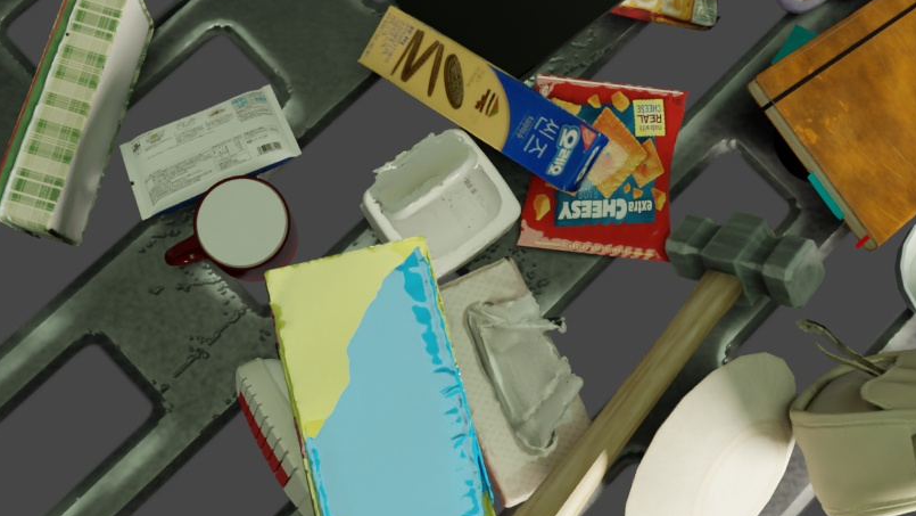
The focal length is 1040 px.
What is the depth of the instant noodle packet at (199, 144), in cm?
84.9
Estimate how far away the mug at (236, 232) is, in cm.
82.4
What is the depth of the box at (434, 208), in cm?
81.8
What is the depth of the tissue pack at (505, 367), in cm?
82.9
